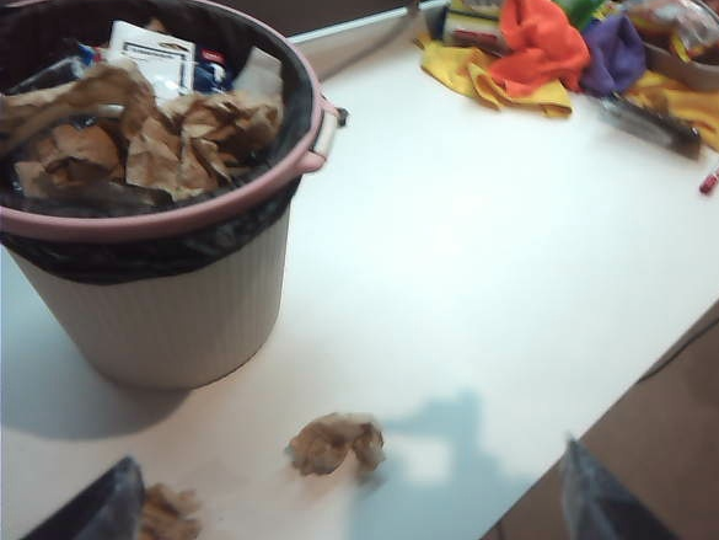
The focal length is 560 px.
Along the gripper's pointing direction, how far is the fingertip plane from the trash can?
Approximately 24.4 centimetres.

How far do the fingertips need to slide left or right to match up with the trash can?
15.1 centimetres to the left.

